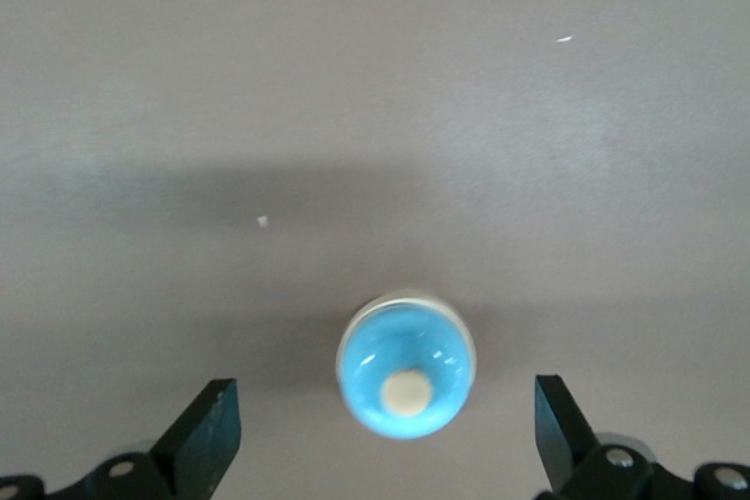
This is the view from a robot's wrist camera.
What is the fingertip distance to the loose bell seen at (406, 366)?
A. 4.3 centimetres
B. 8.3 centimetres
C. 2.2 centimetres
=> A
